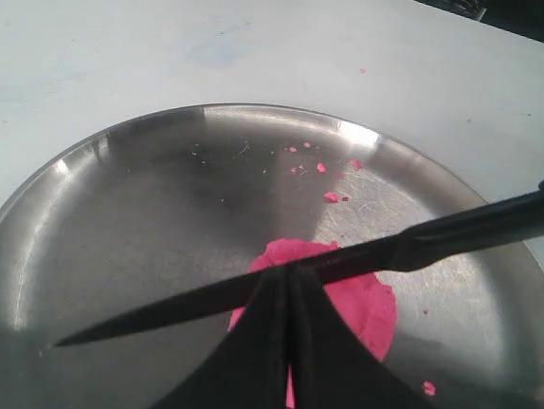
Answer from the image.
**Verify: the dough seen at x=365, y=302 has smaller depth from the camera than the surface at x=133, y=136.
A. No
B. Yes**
B.

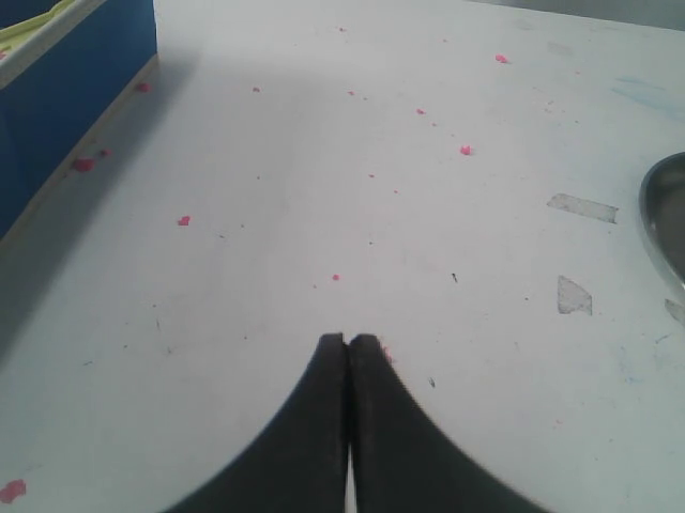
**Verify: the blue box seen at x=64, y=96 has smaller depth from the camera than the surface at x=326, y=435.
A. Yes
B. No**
B.

